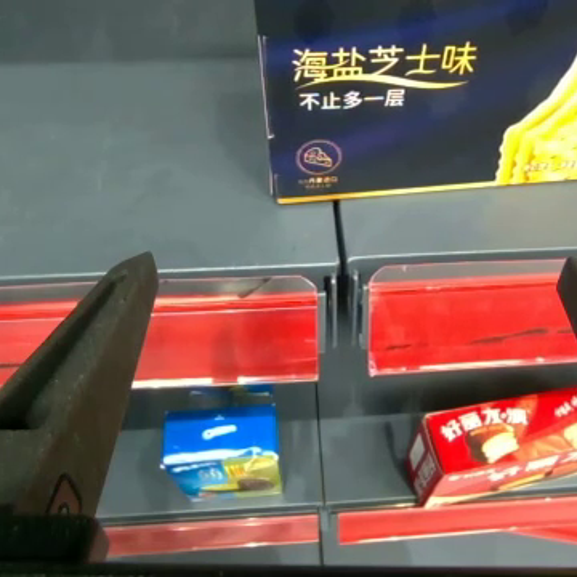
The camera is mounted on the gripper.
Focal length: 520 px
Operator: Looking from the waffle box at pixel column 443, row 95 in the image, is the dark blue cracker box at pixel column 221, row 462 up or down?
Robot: down
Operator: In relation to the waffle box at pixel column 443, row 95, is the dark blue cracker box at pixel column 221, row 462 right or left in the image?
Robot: left
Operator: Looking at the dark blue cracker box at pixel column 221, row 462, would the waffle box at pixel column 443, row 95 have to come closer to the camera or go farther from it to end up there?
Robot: farther
